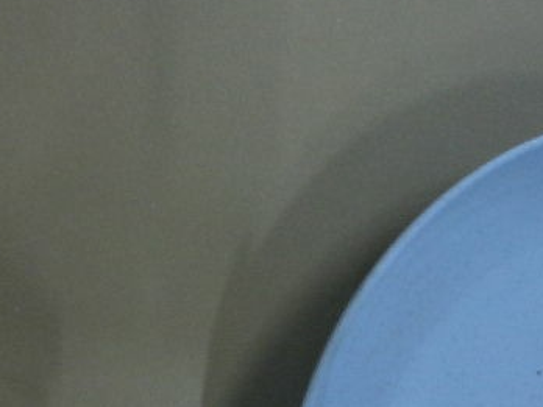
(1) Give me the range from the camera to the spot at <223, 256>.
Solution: 0.194 m.
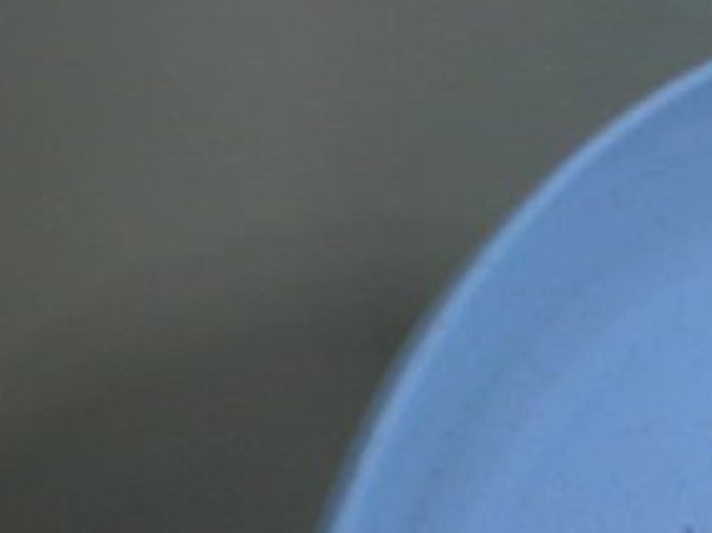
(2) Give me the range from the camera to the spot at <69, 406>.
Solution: 0.211 m.
